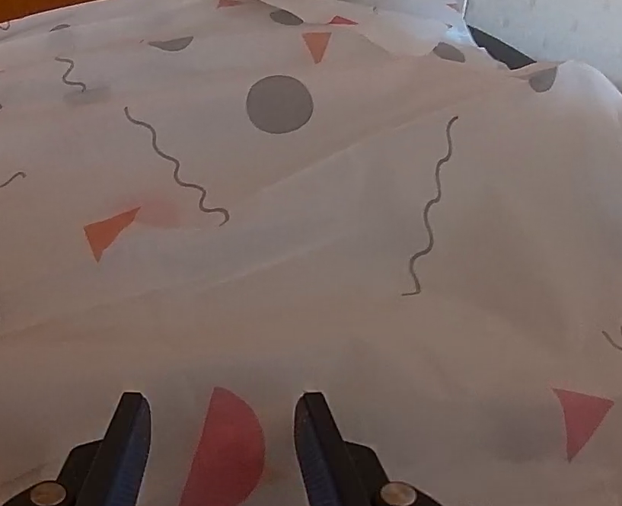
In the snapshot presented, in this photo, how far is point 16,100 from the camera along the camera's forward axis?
0.788 ft

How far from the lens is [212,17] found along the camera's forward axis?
0.356m

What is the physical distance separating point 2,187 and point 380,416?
0.661ft

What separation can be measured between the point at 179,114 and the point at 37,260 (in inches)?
3.79

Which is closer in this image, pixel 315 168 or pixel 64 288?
pixel 64 288

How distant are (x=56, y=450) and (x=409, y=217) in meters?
0.152

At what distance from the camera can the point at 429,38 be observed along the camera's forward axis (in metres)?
0.362

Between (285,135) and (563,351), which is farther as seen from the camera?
(285,135)

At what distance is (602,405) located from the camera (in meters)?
0.138

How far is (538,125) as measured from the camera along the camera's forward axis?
0.667 ft

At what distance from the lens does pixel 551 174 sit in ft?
0.648

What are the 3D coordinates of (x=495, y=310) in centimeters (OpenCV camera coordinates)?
(7.0, 2.0, 16.5)

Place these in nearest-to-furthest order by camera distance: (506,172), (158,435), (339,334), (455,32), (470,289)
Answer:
1. (158,435)
2. (339,334)
3. (470,289)
4. (506,172)
5. (455,32)

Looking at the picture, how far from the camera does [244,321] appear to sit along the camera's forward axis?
150mm

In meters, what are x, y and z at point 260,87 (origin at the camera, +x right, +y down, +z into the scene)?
(-0.022, -0.078, 0.211)

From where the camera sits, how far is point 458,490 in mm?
119

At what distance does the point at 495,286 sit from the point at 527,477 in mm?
74

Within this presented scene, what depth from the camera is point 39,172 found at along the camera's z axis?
0.203m

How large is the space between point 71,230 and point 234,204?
0.226 ft

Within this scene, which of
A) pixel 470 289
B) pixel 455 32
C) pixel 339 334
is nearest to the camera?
pixel 339 334

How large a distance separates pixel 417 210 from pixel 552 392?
0.088 m

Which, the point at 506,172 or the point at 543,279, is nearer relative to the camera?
the point at 543,279

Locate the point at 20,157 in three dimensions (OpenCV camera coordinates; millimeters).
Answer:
(-152, -54, 210)
